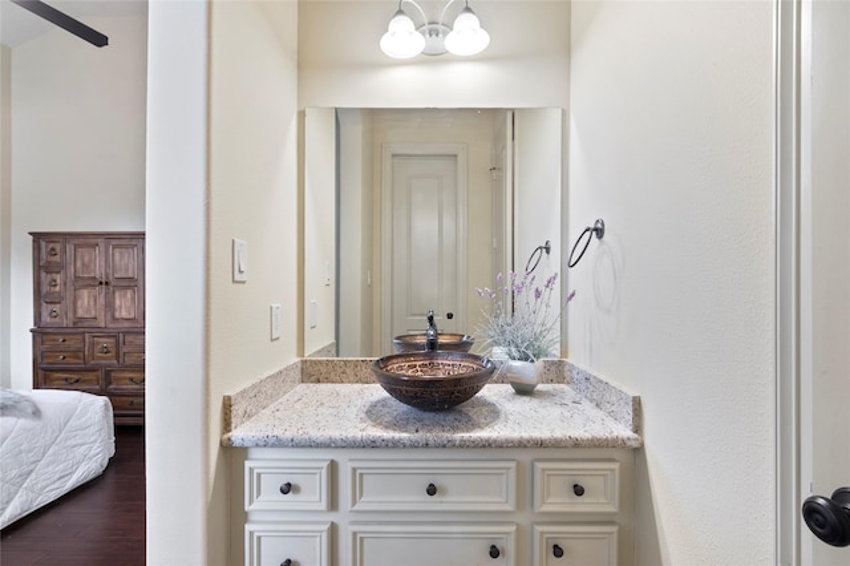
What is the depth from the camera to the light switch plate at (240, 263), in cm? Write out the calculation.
Edge pixels: (239, 239), (239, 283)
Real size across the line of sight ≈ 13.5 cm
Size in the image = 283 − 239 = 44 px
Focal length ≈ 360 px
Depth = focal length × real size / size in the image = 360 × 13.5 / 44 = 110.5 cm
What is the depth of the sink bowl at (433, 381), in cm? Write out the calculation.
Edge pixels: (372, 371), (495, 371)
Real size across the line of sight ≈ 37.6 cm
Size in the image = 495 − 372 = 123 px
Depth = focal length × real size / size in the image = 360 × 37.6 / 123 = 110.0 cm
